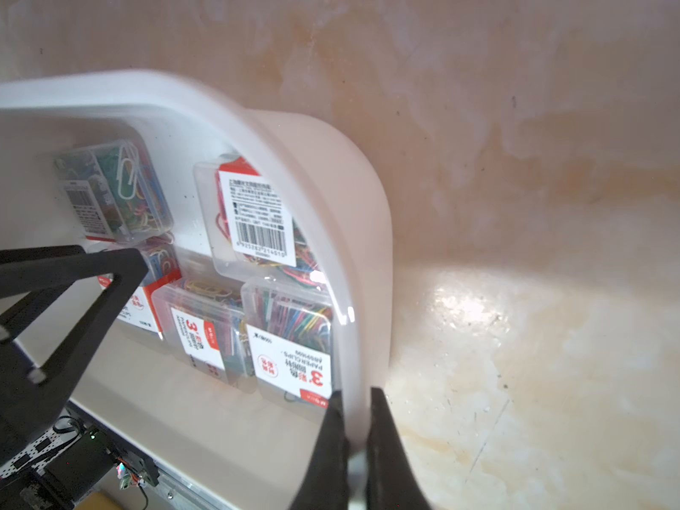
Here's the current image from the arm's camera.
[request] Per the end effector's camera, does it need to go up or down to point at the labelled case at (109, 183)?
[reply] Up.
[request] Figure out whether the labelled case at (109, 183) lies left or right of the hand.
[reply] Left.
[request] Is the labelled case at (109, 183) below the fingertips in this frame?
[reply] No.
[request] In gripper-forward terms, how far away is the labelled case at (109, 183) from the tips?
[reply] 9.0 centimeters.
